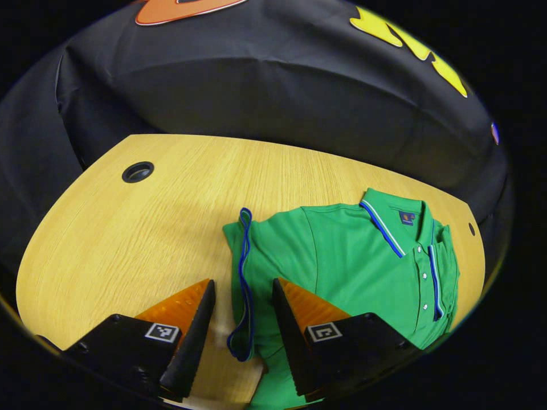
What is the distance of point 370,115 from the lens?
266mm

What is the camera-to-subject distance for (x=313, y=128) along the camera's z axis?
30.5cm

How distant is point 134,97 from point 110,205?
29.5 cm

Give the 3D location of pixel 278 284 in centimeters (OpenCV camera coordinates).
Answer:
(0.6, 7.0, 13.0)

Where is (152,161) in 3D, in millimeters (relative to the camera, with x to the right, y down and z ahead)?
(-191, -82, 239)

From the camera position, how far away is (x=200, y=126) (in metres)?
0.31

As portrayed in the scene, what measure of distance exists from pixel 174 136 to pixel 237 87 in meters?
0.17

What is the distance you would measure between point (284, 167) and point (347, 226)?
0.445 feet

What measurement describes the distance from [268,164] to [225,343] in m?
0.26

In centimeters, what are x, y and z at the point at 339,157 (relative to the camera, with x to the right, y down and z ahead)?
(13.1, -10.4, 33.0)

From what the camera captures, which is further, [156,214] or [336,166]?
[336,166]

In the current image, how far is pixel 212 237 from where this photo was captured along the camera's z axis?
17.0cm

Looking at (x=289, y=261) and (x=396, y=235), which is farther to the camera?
(x=396, y=235)

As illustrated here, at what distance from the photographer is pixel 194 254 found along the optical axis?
152 mm

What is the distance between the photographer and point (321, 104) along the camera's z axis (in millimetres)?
267

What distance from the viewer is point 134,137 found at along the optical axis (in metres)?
0.29

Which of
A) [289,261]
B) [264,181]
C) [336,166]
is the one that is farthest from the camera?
[336,166]

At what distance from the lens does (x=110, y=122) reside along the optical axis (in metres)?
0.28

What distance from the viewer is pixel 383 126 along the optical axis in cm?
27.5

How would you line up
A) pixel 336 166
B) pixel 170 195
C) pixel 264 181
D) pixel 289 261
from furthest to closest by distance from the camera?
pixel 336 166 → pixel 264 181 → pixel 170 195 → pixel 289 261

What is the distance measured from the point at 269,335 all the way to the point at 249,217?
0.424 feet

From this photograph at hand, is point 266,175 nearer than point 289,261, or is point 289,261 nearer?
point 289,261

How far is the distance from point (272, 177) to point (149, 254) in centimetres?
18.9
